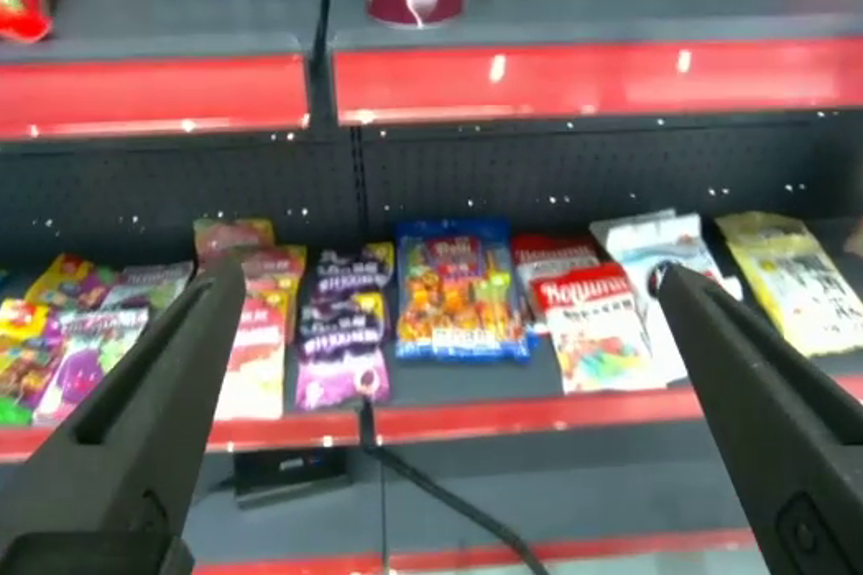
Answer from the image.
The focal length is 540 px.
what is distance between the red shelf lip at (676,76) and the red-and-white packet at (586,298)
Roughly is fine. Don't use digits.
Thirty-seven centimetres.

open gripper how much for the red-and-white packet at (586,298)? Roughly is fine. Don't use digits.
Eleven centimetres.

Length of the red-and-white packet at (586,298)? Roughly is fine. Don't use digits.
Sixteen centimetres.

Which lies at the greater depth: the red-and-white packet at (586,298) or the red shelf lip at (676,76)?
The red-and-white packet.

